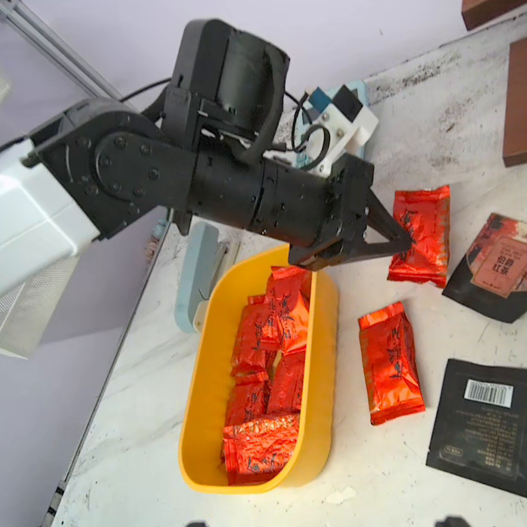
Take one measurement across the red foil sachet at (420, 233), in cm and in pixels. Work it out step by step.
Actual span ≈ 8.9 cm
Opposite edges: (417, 282), (424, 190)
Span in pixels = √((424 − 417)² + (282 − 190)²) = 92 px
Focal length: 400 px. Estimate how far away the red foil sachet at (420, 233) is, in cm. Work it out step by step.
Depth = focal length × actual span ÷ span in pixels = 400 × 8.9 ÷ 92 = 38.7 cm
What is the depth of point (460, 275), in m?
0.382
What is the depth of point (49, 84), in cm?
70.7
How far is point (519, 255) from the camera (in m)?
0.353
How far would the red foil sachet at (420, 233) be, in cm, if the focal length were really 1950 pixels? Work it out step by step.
Depth = focal length × actual span ÷ span in pixels = 1950 × 8.9 ÷ 92 = 188.6 cm
